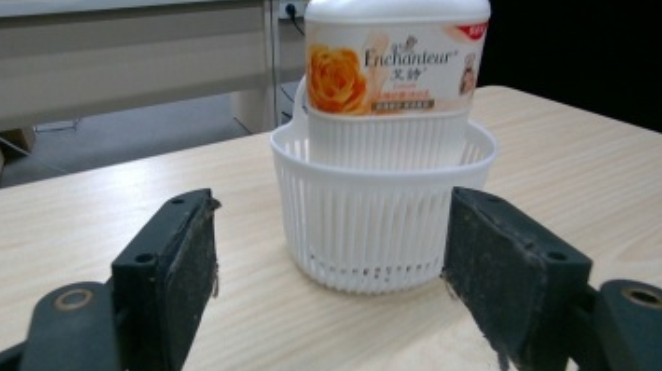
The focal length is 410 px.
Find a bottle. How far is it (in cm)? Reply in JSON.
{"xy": [398, 19], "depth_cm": 20.1}
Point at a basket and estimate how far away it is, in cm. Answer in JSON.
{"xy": [364, 217], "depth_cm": 23.6}
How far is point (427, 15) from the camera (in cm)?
20.1
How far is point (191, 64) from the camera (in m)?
1.605
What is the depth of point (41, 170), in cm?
184.6
